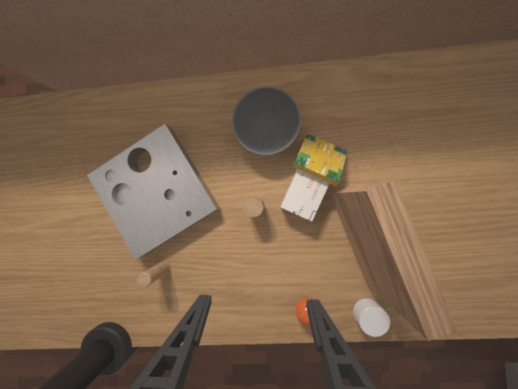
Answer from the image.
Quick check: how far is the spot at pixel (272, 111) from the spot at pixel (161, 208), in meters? 0.266 meters.
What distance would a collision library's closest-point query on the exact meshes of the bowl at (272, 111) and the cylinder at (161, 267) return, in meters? 0.259 meters.
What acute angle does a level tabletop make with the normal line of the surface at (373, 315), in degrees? 90 degrees.
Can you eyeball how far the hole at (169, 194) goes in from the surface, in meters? 0.011 meters.
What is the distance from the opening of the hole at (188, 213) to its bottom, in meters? 0.010 meters.
